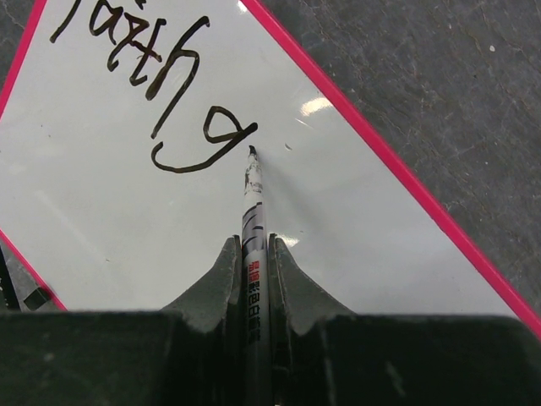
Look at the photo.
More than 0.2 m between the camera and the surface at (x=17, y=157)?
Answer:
Yes.
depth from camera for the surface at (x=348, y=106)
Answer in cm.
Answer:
16.2 cm, roughly.
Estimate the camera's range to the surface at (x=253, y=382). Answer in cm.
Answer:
Estimated at 8.9 cm.
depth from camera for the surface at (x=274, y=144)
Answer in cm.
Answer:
I'd say 17.7 cm.
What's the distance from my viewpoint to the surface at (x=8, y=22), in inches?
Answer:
The depth is 13.7 in.
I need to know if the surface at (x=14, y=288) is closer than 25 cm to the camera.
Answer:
No.
